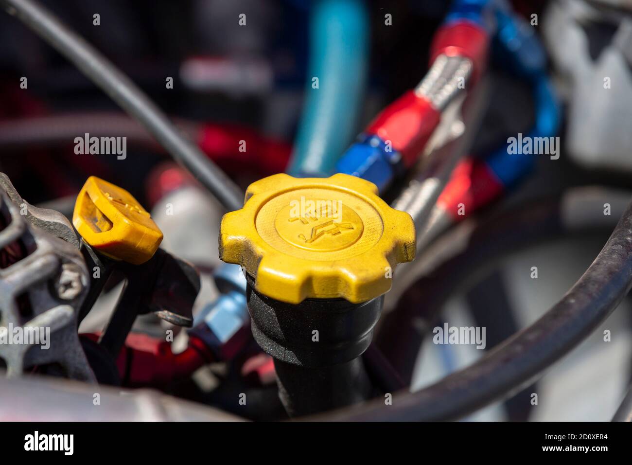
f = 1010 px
grip width for the yellow dipstick handle @ (115, 223) (millimetres):
22
camera range to the red hose fitting @ (406, 125) (millimetres):
432
the red hose fitting @ (406, 125) - width (millimetres):
24
